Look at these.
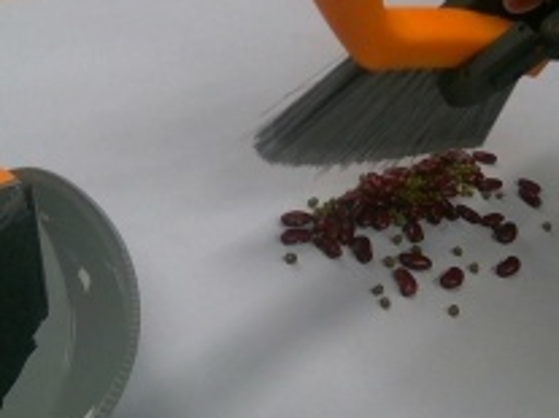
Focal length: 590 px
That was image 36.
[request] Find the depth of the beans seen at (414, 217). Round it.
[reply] 31cm, roughly.
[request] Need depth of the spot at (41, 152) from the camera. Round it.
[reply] It's roughly 28cm from the lens.
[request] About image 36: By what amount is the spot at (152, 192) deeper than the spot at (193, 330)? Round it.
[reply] It's 6cm farther away.
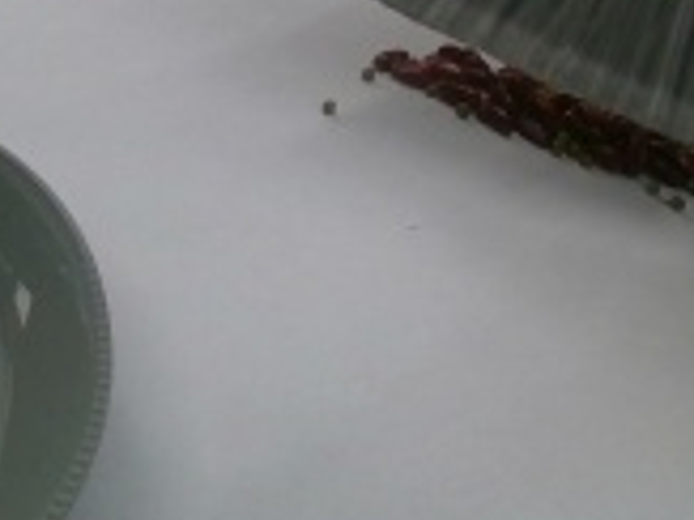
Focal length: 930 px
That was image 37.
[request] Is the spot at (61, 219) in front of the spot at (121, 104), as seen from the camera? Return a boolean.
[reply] true
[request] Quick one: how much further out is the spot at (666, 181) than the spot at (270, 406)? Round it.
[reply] Around 10cm, I think.
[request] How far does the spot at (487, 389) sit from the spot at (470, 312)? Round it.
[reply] ~3cm
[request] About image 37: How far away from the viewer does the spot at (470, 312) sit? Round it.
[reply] Depth: 26cm.
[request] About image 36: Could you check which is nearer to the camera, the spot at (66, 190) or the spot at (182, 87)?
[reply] The spot at (66, 190) is closer.
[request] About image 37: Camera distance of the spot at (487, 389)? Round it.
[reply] Depth: 24cm.
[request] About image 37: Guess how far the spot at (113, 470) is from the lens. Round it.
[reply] 20cm, roughly.
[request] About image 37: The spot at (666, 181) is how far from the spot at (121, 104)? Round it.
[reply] Around 19cm.
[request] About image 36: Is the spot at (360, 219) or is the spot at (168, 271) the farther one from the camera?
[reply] Probably the spot at (360, 219).
